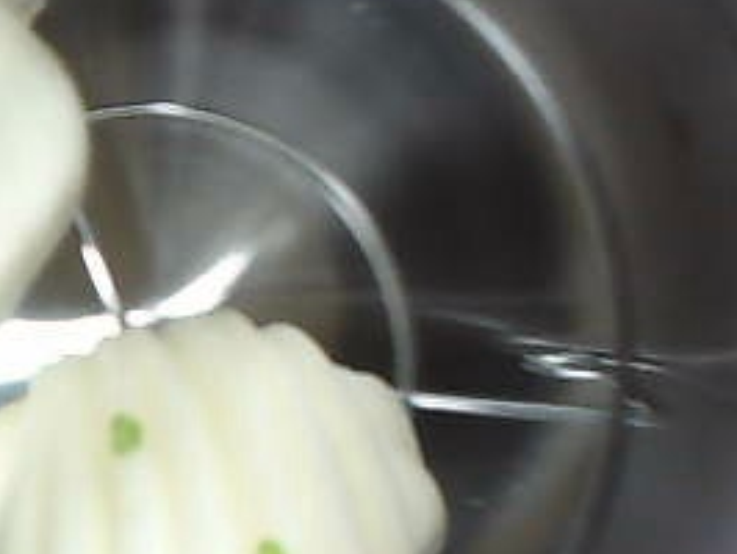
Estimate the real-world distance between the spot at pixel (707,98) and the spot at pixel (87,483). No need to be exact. 3 inches.
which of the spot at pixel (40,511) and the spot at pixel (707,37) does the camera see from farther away The spot at pixel (707,37).
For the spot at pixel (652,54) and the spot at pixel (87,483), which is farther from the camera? The spot at pixel (652,54).
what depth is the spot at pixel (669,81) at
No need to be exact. 6 inches.
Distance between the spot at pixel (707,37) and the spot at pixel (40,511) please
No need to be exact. 4 inches.
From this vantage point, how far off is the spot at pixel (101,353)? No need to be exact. 4 inches.
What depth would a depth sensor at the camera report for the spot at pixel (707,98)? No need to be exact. 6 inches.
